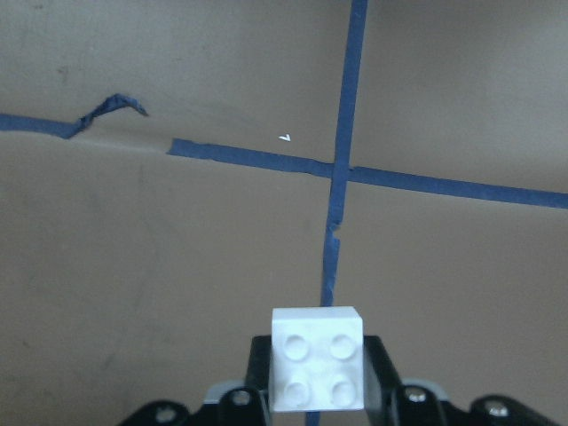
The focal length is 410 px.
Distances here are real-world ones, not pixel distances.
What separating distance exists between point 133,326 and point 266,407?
15.9 centimetres

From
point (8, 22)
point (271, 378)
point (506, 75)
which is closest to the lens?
point (271, 378)

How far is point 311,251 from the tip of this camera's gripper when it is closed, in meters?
0.100

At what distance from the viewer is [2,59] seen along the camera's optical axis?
0.238 m

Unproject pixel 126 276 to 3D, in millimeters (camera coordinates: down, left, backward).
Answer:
(37, 94, -244)

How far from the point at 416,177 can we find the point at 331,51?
96 mm

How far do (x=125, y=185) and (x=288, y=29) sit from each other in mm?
137

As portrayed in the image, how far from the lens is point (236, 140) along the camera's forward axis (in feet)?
0.823

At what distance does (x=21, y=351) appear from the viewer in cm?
23.7

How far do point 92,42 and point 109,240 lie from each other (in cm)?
11.7

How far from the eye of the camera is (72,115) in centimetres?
24.2

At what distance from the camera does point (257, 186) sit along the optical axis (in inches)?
9.91

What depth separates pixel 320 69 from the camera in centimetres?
25.6

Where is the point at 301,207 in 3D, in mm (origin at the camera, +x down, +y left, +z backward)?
(-4, -9, -254)

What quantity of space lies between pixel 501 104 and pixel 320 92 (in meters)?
0.119

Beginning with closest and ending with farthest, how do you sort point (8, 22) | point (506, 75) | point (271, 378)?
point (271, 378), point (8, 22), point (506, 75)

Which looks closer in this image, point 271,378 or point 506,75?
point 271,378

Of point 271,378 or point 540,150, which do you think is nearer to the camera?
point 271,378

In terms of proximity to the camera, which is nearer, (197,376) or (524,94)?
(197,376)

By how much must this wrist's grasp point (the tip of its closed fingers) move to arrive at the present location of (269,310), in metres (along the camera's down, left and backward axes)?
(0.002, 0.022, -0.091)

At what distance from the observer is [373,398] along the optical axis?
117 millimetres

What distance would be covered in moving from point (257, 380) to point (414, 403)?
0.044m

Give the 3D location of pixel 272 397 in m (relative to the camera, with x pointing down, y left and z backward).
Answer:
(0.050, 0.004, -0.112)

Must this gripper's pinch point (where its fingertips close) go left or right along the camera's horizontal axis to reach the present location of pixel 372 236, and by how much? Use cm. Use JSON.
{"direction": "right", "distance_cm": 4.2}

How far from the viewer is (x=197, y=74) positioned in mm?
249

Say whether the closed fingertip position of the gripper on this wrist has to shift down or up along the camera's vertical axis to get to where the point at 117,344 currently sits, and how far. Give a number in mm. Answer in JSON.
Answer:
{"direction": "down", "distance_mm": 20}

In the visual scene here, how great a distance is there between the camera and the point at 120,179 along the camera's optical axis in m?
0.244
